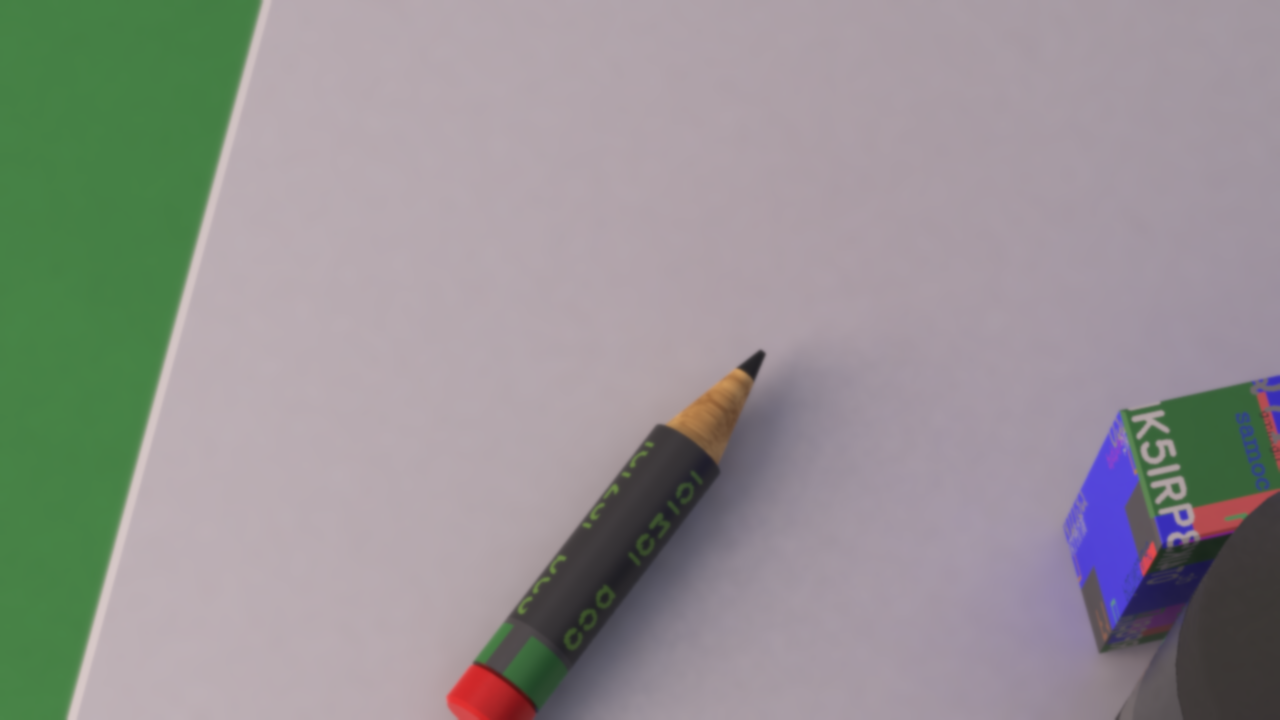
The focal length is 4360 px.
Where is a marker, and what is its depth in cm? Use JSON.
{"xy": [603, 558], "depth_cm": 83.0}
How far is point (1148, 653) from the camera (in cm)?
84.5
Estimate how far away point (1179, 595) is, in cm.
81.2
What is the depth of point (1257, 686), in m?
0.688
